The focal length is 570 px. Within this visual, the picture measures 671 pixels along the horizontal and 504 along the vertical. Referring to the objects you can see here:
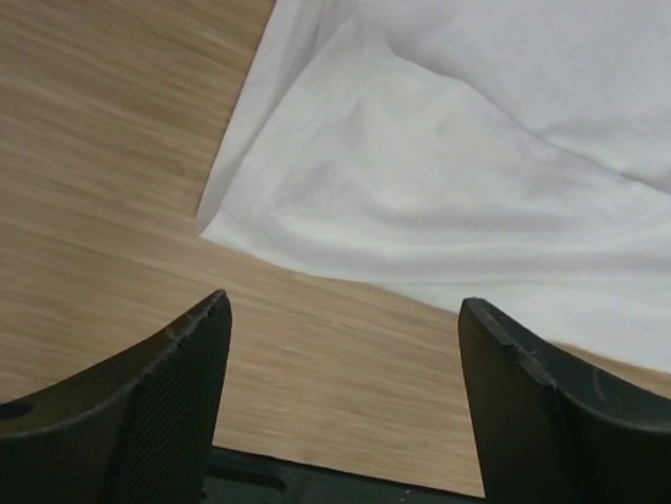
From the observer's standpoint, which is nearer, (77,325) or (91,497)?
(91,497)

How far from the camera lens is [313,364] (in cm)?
33.5

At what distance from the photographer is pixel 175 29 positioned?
253mm

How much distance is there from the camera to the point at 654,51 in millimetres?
298

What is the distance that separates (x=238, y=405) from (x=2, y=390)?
0.123m

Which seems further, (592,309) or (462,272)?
(592,309)

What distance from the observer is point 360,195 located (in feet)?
0.963

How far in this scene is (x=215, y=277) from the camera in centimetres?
30.3

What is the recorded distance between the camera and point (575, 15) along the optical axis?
283 mm

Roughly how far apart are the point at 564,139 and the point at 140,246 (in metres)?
0.234

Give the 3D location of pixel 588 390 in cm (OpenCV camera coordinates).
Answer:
(3.7, 2.0, 8.2)

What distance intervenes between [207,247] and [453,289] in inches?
5.61

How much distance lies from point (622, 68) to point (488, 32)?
0.274ft

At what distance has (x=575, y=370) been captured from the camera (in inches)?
3.60

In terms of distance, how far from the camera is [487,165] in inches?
12.02

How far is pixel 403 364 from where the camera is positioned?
34.7cm

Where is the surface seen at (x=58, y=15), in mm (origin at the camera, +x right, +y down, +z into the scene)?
(-118, -101, 243)

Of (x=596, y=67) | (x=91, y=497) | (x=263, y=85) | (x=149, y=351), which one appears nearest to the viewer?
(x=91, y=497)

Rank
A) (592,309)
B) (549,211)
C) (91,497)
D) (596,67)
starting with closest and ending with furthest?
(91,497) < (596,67) < (549,211) < (592,309)

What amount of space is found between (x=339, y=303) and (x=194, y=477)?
20.9cm

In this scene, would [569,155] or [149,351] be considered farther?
[569,155]

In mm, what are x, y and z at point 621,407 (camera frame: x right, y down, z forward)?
(37, 20, 73)

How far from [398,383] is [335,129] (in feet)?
0.537
